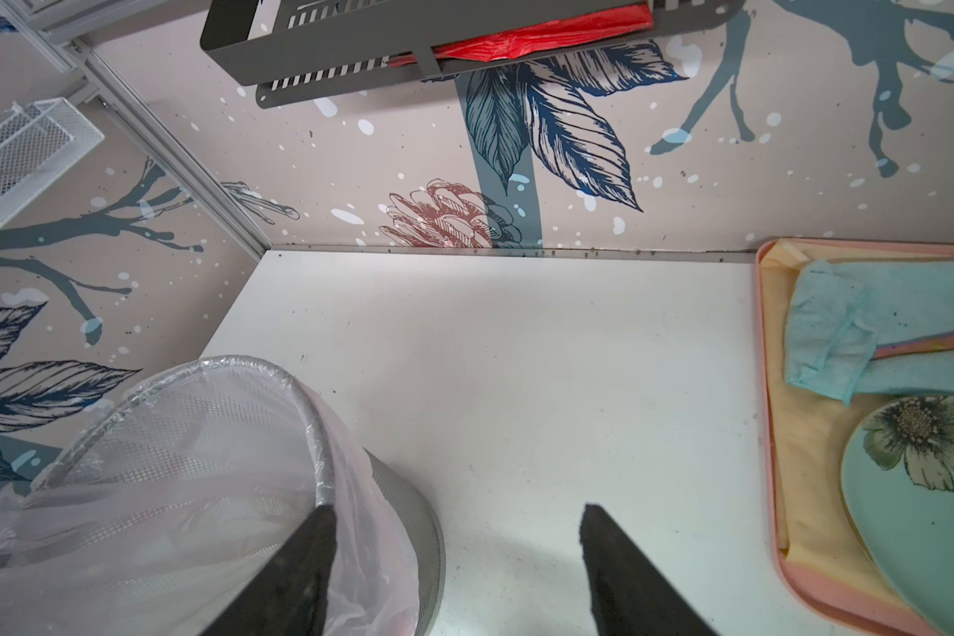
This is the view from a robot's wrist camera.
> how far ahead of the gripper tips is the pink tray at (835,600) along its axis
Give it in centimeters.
10.7
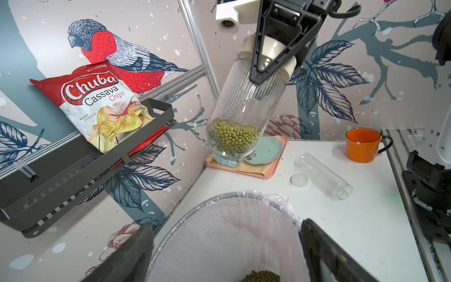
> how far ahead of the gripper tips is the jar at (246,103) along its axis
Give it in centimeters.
12.9
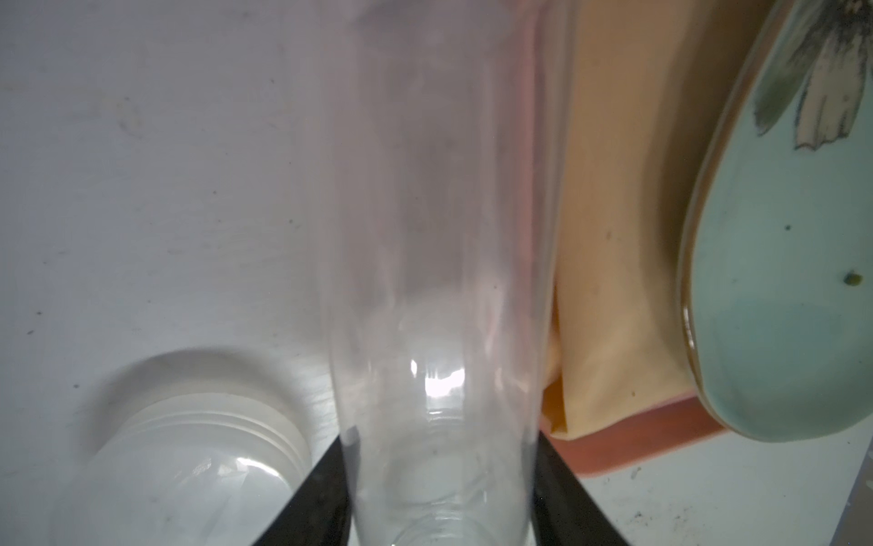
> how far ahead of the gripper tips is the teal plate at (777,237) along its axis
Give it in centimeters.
4.8
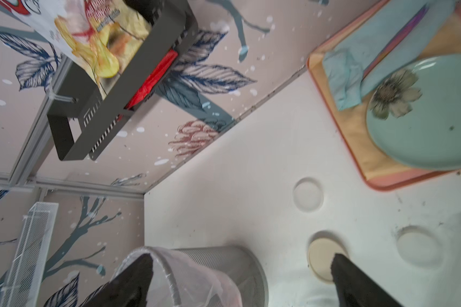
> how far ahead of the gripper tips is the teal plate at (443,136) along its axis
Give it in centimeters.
23.5
